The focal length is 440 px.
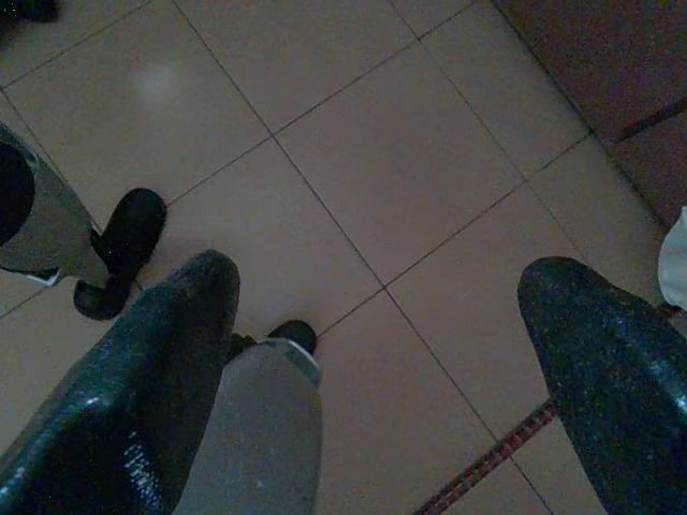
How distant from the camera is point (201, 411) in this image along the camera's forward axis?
3.04 inches

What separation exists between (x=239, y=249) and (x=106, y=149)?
25.3 cm

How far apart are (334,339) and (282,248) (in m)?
0.158

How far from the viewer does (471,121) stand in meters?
0.696

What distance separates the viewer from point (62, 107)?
656mm

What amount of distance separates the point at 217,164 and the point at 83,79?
0.245 m

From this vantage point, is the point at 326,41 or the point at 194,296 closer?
the point at 194,296

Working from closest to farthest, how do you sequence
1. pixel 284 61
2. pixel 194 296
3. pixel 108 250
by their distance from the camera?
pixel 194 296 < pixel 108 250 < pixel 284 61

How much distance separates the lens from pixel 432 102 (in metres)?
0.696

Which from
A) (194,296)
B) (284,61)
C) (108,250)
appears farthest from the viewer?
(284,61)

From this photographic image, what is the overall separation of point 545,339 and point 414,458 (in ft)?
2.018

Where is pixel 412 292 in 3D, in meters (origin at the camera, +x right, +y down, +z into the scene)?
(0.108, 0.062, 0.658)

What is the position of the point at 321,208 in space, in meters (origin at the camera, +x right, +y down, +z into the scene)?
(-0.031, -0.066, 0.664)

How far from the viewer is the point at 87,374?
0.057 metres

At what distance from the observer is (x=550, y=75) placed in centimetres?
72.0

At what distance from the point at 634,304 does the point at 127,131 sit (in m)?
0.725

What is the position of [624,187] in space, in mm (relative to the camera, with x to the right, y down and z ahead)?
(463, -106, 699)

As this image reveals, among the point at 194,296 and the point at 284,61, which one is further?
the point at 284,61

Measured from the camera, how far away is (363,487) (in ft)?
2.030

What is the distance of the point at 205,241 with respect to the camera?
0.652 m

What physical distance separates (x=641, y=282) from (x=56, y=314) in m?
0.896

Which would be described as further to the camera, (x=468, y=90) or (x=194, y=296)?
(x=468, y=90)

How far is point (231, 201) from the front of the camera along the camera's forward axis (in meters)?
0.660
